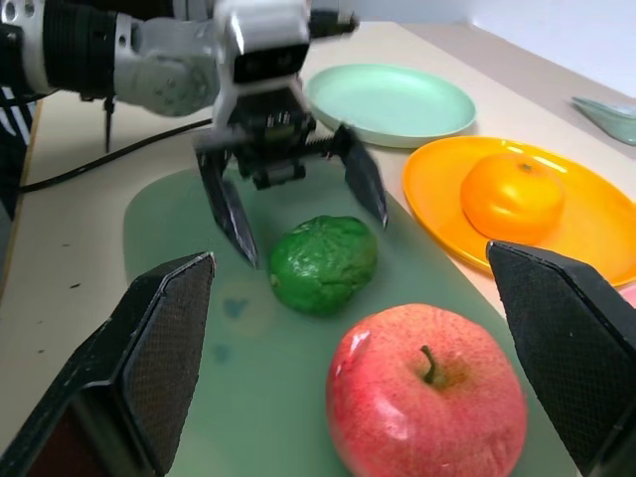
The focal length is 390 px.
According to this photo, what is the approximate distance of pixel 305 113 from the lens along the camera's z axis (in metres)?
0.238

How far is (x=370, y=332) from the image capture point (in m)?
0.168

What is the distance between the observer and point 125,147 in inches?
14.08

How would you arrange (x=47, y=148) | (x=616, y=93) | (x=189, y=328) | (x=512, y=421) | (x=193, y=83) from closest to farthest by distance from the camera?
(x=189, y=328) < (x=512, y=421) < (x=193, y=83) < (x=47, y=148) < (x=616, y=93)

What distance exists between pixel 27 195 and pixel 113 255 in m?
0.108

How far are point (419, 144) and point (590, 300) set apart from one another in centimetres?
35.3

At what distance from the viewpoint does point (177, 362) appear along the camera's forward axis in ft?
0.245

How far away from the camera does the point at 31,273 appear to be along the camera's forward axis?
9.97 inches

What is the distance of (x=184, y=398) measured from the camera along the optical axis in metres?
0.078

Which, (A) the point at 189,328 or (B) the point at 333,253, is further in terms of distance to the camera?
(B) the point at 333,253

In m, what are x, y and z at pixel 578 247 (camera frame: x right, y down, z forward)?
(0.208, 0.008, 0.302)

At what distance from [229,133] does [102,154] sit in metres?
0.187

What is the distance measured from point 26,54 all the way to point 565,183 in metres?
0.438

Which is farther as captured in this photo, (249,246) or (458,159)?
(458,159)

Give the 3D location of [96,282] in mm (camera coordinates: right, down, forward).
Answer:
(-139, 29, 251)

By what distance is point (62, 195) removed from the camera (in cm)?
30.9

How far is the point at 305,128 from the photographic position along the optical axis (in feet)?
0.800

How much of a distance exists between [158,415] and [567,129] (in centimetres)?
56.1

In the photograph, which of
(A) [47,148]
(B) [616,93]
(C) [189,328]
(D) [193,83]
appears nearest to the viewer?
(C) [189,328]

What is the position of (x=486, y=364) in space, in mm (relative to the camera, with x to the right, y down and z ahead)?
(72, 52, 161)

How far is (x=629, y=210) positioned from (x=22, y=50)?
0.467 meters

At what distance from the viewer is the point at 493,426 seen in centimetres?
14.8

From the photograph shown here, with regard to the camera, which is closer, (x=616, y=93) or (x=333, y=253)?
(x=333, y=253)
